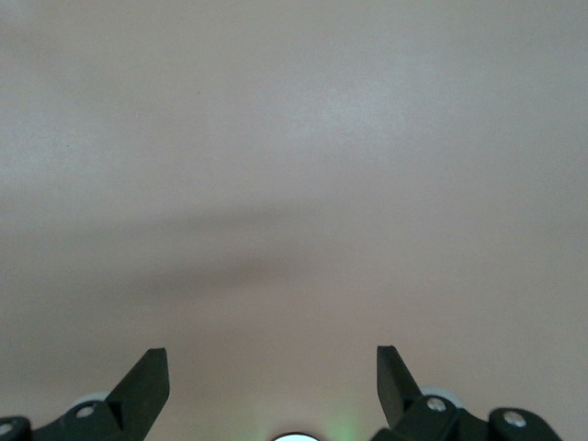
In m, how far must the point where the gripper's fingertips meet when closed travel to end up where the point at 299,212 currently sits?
0.478

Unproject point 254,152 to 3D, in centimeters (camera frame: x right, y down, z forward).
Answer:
(-7.2, -12.1, 61.6)

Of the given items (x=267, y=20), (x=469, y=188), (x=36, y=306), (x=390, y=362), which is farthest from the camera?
(x=36, y=306)

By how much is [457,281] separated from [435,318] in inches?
3.17

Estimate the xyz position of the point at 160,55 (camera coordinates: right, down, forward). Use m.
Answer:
(-0.226, -0.276, 0.586)

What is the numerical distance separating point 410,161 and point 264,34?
32.3cm

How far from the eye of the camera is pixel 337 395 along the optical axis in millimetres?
699

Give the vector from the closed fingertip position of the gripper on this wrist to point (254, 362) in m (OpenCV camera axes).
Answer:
(-0.071, 0.213, 0.523)

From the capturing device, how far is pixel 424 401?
0.105 metres

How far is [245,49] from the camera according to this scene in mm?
584

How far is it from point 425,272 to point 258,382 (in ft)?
1.266

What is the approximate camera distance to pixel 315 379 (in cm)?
69.3

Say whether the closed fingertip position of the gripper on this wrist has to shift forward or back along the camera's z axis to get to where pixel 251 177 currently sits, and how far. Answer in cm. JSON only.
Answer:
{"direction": "forward", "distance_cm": 46.1}

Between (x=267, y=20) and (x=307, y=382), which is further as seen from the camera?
(x=307, y=382)

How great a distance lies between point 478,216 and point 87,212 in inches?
27.63

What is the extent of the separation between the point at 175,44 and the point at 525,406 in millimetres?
938

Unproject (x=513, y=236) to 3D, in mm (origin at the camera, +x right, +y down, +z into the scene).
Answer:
(391, 26, 637)

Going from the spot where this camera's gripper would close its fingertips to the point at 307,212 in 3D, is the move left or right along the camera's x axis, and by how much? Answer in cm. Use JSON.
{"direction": "right", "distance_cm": 3.0}

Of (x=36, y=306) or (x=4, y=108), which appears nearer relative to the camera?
(x=4, y=108)

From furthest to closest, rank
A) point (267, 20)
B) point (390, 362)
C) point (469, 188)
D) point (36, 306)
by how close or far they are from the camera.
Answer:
point (36, 306) → point (469, 188) → point (267, 20) → point (390, 362)

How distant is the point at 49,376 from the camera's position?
2.272 feet

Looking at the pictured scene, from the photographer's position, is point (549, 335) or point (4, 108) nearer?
point (4, 108)

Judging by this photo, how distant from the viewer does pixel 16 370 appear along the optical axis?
0.689 m

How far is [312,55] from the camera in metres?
0.584

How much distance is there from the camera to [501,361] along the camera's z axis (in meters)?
0.683

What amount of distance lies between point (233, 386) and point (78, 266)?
373 millimetres

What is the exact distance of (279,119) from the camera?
1.984 ft
